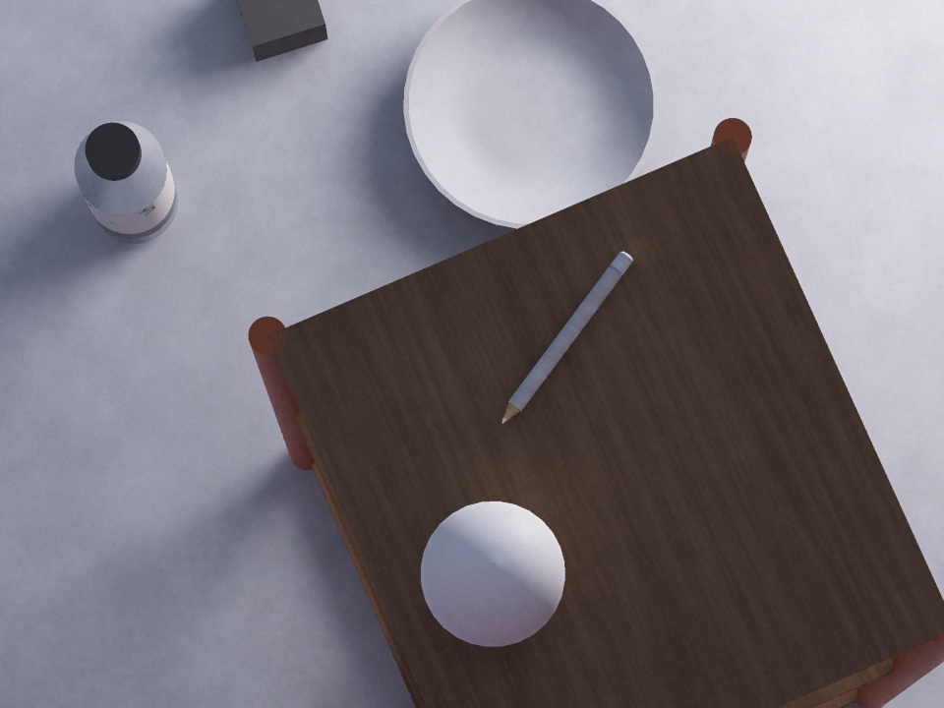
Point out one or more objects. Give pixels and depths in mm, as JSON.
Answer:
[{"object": "bowl", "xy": [529, 105], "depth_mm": 2322}, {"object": "ball", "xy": [493, 573], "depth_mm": 1797}]

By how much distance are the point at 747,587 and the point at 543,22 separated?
1.831ft

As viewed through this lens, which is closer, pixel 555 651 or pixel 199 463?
pixel 555 651

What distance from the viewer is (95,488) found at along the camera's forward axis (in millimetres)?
2291

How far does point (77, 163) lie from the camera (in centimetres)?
221.5

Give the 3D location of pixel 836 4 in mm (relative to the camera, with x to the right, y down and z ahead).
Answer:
(214, -205, 2335)

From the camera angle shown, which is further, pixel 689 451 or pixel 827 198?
pixel 827 198

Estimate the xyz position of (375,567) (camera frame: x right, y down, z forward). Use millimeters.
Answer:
(-45, 100, 1864)

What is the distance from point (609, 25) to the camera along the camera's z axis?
2310mm

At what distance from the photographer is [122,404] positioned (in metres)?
2.299

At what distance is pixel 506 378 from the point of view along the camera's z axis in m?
1.879

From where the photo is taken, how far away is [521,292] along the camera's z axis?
1.885 metres

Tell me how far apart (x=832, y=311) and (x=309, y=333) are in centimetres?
51.2

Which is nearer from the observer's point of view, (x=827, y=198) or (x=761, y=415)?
(x=761, y=415)

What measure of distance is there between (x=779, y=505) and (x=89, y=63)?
0.639 m

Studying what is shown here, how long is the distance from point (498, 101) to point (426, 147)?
0.055m

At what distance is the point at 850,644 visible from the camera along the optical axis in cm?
185.8

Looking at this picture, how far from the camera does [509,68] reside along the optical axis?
2.326 m
